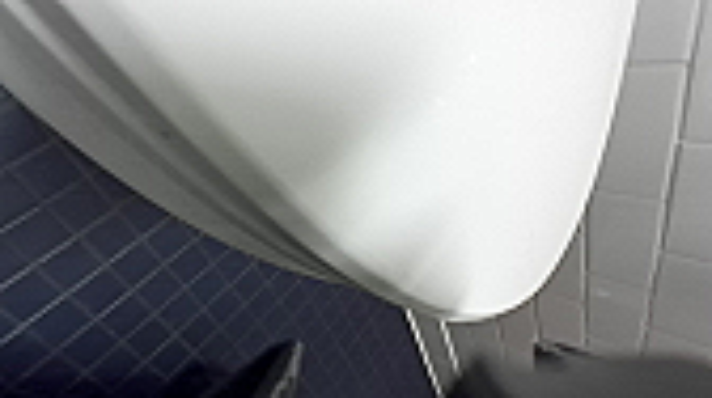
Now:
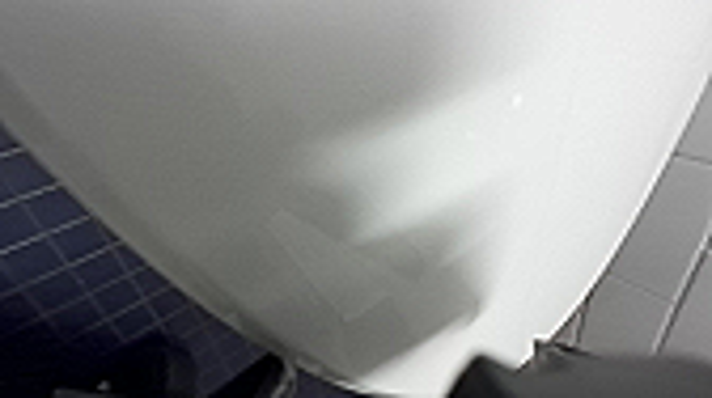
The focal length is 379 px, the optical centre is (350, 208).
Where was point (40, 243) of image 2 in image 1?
[63, 303]
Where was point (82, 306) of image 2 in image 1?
[119, 355]
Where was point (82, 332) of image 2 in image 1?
[125, 380]
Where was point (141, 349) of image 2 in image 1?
[185, 381]
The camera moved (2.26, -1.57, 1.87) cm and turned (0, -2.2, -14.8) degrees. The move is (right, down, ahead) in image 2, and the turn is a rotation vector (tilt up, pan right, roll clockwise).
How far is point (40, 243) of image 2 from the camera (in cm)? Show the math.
In image 1: (63, 303)
Lens distortion: small
Without the rotation = (63, 303) rotated by (0, 2.2, 14.8) degrees = (71, 228)
Disparity in x = 71 - 40 = 31 px
Pixels from centre = 71 - 350 = -279 px
Depth = (focal length * move right - pixels from centre * move ahead) / disparity = (379 * 2.26 - (-279) * 1.87) / 31 = (856.54 - (-521.73)) / 31 = 1378.27 / 31 = 44.5 cm
